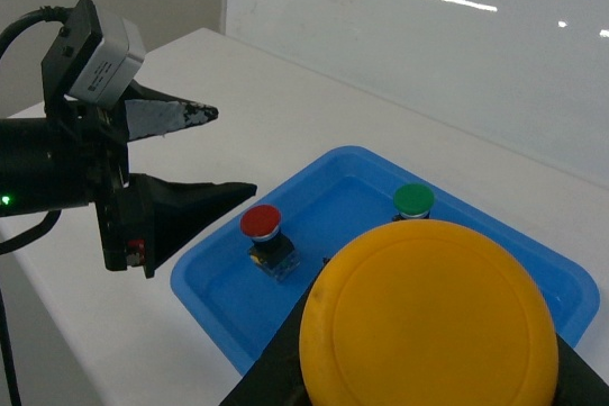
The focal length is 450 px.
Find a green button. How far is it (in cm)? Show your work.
Location: (414, 200)
Opposite edges: (393, 200), (434, 200)
Size in the image = 434 - 393 = 41 px
Physical size ≈ 3.6 cm
Distance = focal length · physical size / size in the image = 450 · 3.6 / 41 = 39.5 cm
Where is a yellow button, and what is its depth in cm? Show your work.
Location: (428, 341)
Opposite edges: (301, 328), (553, 328)
Size in the image = 553 - 301 = 252 px
Physical size ≈ 3.8 cm
Distance = focal length · physical size / size in the image = 450 · 3.8 / 252 = 6.8 cm
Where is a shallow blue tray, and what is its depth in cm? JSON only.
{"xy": [338, 198], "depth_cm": 52.3}
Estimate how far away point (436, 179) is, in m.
0.535
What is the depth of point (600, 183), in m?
0.512
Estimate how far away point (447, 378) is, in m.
0.063
